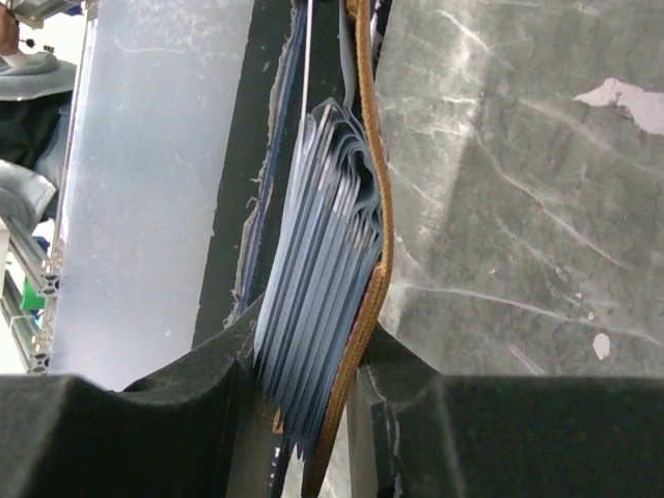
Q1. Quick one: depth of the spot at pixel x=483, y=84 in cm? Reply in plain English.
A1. Somewhere near 19.1 centimetres.

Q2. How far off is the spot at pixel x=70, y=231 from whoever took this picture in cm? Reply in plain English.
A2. Its depth is about 60.4 centimetres.

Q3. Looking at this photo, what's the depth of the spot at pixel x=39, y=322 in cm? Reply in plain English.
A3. 69.1 centimetres, roughly.

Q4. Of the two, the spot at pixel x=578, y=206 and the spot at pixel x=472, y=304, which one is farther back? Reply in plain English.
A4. The spot at pixel x=472, y=304, by depth.

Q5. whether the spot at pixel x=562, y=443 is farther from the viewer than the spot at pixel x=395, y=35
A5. No.

